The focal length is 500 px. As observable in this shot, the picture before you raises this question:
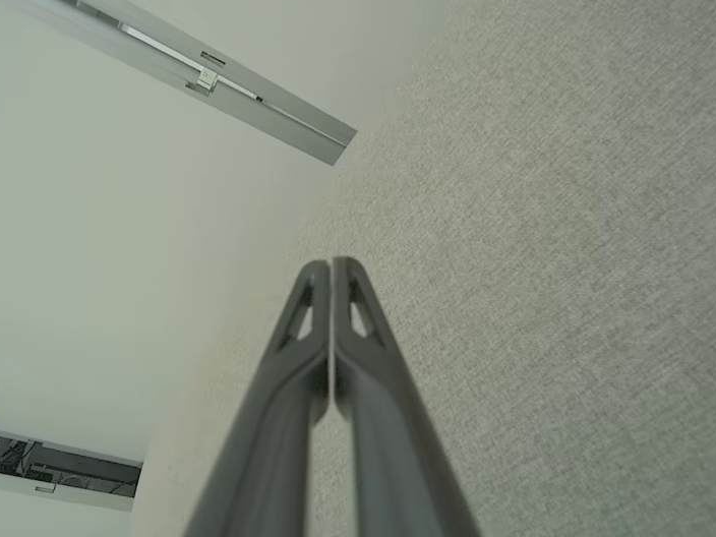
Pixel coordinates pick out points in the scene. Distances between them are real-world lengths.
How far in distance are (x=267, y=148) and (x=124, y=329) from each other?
0.515m

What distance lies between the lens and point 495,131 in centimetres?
25.8

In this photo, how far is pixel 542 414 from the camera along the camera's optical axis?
0.186 m

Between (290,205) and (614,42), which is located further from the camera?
(290,205)

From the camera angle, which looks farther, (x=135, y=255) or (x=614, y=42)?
(x=135, y=255)

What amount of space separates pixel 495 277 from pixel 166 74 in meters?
0.649

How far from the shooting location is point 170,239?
88.8 cm

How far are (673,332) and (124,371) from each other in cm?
114.7

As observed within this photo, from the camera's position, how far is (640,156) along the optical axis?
186mm

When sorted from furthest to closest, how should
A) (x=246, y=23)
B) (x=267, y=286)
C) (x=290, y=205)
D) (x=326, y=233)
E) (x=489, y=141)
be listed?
(x=290, y=205), (x=246, y=23), (x=267, y=286), (x=326, y=233), (x=489, y=141)

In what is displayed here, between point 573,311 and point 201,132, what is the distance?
27.51 inches

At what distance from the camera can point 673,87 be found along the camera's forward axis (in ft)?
0.603

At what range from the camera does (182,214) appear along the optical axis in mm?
856

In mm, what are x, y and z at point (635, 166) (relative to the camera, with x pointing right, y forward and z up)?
(100, 187, 37)

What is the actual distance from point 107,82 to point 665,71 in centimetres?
72.6

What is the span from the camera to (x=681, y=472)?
14.8cm

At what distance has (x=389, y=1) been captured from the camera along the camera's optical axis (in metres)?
0.674

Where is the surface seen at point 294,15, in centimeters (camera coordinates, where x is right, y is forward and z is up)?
(-8.7, 66.9, 35.1)

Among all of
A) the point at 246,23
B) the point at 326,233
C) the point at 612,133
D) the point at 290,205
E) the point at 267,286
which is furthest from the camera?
the point at 290,205

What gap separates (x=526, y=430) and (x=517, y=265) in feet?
0.213

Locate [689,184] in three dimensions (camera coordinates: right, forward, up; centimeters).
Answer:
(10.7, 16.9, 2.7)

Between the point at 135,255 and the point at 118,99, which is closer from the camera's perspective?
the point at 118,99

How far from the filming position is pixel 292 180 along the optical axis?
844 millimetres
